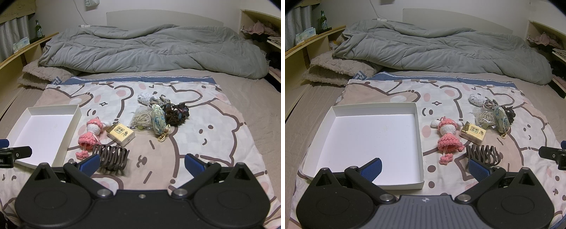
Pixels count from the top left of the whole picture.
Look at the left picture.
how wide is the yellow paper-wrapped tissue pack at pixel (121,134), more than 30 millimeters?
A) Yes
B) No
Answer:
A
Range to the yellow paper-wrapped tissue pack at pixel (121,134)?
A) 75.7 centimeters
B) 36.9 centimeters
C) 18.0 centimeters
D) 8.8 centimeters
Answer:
B
